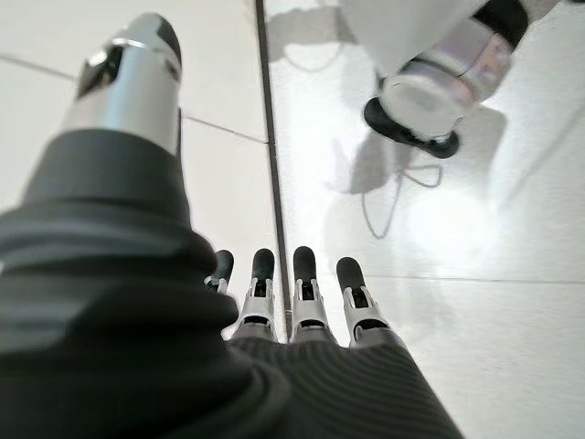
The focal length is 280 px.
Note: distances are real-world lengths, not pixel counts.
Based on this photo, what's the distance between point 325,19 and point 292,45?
8.5 centimetres

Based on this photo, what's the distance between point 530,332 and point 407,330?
19.9 centimetres

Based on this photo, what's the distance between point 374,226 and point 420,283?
14.1 centimetres

